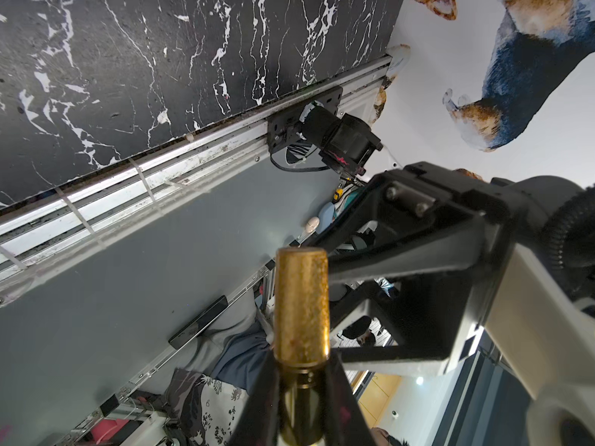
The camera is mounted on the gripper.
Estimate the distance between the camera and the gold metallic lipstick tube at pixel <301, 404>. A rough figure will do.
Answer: About 72 mm
